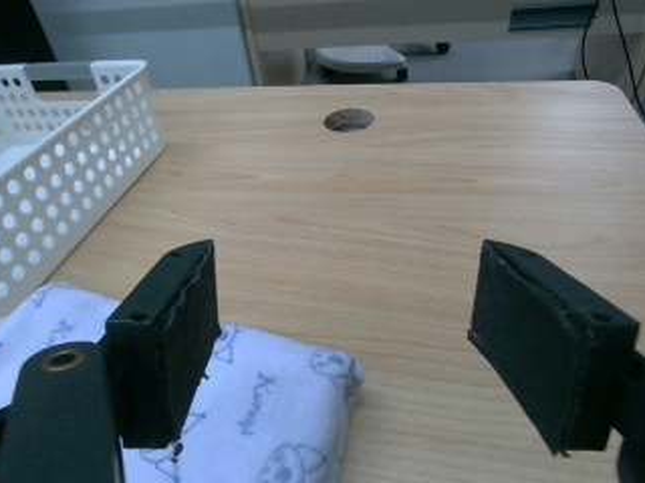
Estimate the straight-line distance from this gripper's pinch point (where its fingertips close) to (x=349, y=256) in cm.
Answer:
17.4

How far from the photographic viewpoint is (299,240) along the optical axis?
0.997 feet

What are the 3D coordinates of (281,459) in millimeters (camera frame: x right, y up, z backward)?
(-15, -81, -162)

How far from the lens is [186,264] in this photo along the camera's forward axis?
0.289 feet

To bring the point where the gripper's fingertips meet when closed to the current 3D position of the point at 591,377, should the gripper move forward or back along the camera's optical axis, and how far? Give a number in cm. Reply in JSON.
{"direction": "back", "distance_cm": 4.5}

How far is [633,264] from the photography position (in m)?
0.259

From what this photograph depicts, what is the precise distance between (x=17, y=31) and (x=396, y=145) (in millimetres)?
1242

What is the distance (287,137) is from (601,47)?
1257 millimetres

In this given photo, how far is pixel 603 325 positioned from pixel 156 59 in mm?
1638

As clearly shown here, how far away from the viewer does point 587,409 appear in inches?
2.75

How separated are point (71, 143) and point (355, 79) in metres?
1.753

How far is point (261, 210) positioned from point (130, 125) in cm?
13.8

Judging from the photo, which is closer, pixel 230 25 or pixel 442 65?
pixel 230 25

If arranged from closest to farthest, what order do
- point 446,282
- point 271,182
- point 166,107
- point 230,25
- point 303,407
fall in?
point 303,407
point 446,282
point 271,182
point 166,107
point 230,25

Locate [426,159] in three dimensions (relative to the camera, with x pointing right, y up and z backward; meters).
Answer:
(0.085, 0.067, -0.362)

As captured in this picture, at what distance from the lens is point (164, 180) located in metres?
0.381

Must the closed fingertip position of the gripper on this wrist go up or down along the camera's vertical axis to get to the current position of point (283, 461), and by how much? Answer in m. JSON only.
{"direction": "down", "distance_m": 0.075}

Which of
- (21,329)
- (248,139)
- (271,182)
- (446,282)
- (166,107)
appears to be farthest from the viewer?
(166,107)

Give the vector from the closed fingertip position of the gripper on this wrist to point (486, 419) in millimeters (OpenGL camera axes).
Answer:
(69, -74, -87)

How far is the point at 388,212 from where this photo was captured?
1.039 ft

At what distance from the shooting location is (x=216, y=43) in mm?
1401

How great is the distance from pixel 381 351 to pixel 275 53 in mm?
1551

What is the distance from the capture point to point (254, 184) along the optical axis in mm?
363

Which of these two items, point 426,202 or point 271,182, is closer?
point 426,202

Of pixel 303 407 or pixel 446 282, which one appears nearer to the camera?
pixel 303 407

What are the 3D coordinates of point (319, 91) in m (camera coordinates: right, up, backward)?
(-0.004, 0.168, -0.488)

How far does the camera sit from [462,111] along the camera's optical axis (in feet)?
1.371
